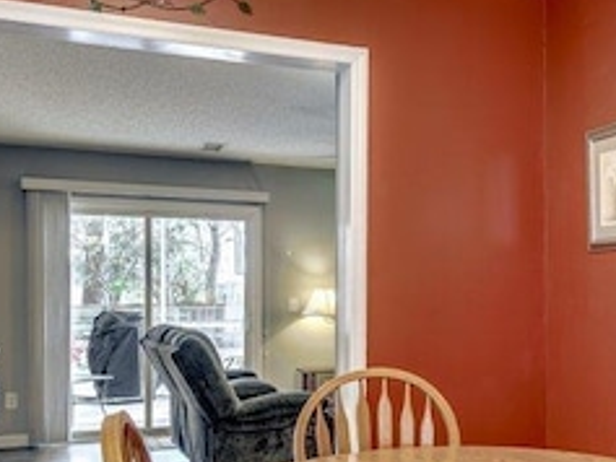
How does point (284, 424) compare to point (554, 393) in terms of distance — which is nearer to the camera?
point (554, 393)

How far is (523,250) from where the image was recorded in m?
2.88

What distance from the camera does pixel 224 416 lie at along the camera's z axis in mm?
4106

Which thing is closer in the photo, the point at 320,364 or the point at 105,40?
the point at 105,40

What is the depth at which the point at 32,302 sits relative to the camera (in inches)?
252

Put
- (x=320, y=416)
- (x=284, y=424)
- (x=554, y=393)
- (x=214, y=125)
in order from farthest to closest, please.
(x=214, y=125), (x=284, y=424), (x=554, y=393), (x=320, y=416)

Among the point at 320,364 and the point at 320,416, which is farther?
the point at 320,364

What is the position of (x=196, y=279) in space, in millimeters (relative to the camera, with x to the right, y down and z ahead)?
(-941, 448, 6923)

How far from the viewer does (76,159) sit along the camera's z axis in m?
6.59

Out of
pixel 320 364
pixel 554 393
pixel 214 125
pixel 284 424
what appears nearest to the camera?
pixel 554 393

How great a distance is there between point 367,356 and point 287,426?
167 centimetres

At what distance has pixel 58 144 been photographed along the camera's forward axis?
644 centimetres

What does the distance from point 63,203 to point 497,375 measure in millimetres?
4597

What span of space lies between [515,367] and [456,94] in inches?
42.2

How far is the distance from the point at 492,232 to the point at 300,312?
4.35 meters

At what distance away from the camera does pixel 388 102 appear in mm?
2758

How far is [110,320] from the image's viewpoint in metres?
6.54

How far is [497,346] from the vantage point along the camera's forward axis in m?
2.82

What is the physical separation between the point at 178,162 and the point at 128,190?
0.48 meters

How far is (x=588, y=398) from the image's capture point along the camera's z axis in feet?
8.51

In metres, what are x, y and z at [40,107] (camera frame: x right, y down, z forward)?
(-1.68, -0.77, 5.29)

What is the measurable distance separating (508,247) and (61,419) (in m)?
4.64

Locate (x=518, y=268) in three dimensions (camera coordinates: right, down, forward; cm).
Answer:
(83, 15, 287)
